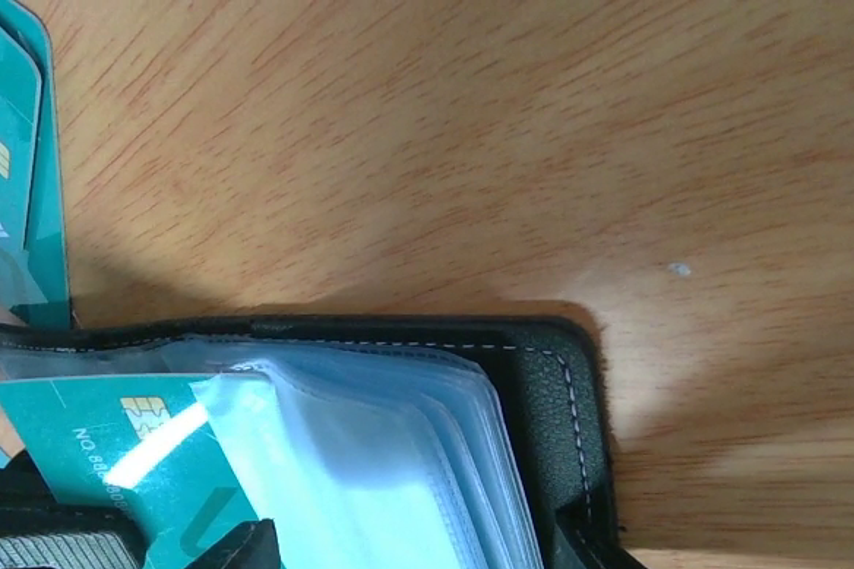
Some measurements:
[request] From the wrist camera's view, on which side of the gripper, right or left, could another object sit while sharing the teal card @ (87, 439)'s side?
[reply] left
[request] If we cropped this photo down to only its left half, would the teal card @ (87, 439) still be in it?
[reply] yes
